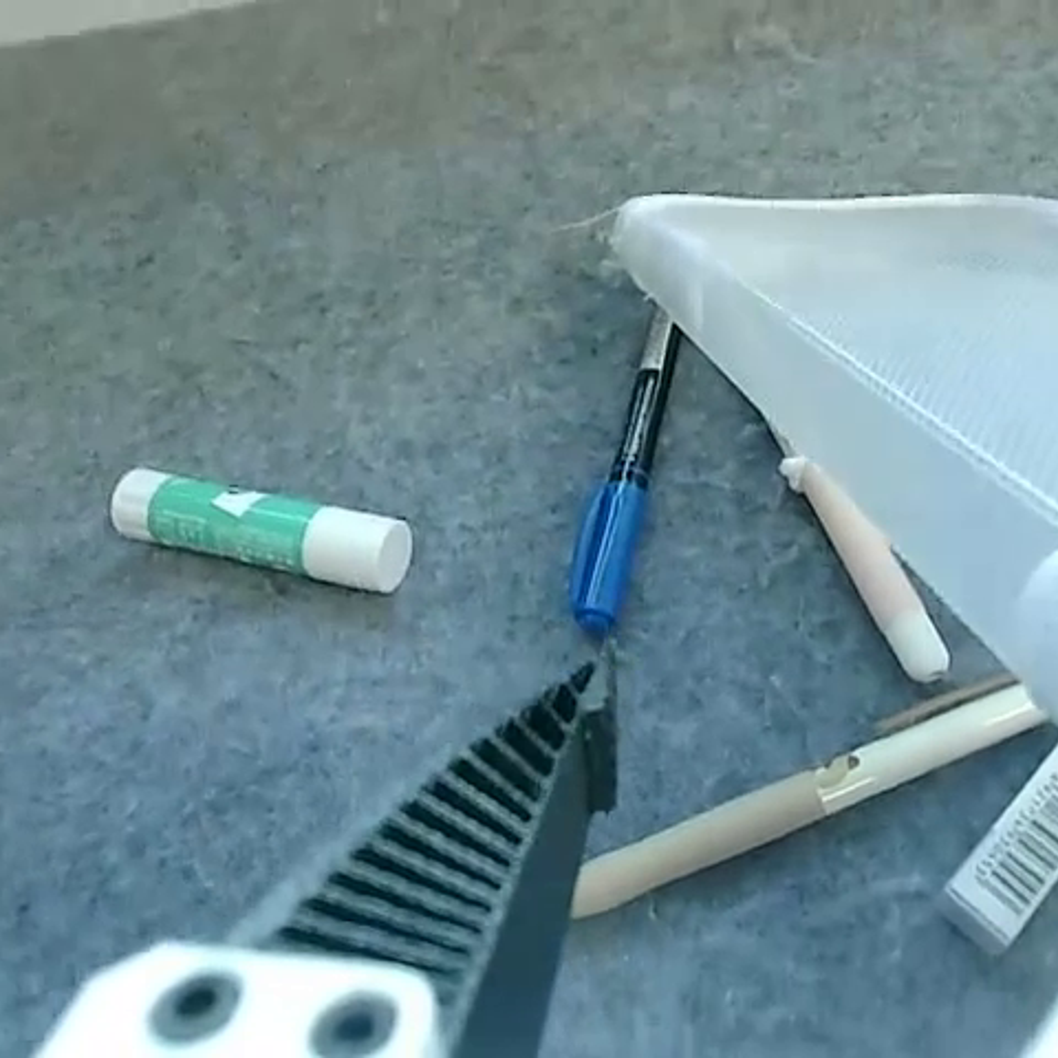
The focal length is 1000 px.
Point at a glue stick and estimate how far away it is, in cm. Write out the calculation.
Pixel: (263, 530)
Endpoints: (253, 565), (268, 494)
Apparent size = √((268 − 253)² + (565 − 494)²) = 73 px
True size ≈ 2.0 cm
Depth = focal length × true size / apparent size = 1000 × 2.0 / 73 = 27.4 cm
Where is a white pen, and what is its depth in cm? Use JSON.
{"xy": [865, 569], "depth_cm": 25.5}
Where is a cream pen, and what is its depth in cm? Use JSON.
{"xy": [821, 794], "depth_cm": 22.5}
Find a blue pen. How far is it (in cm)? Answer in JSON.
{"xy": [611, 530], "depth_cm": 26.7}
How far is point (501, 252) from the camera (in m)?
0.352
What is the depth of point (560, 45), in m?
0.426
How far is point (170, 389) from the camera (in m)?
0.326
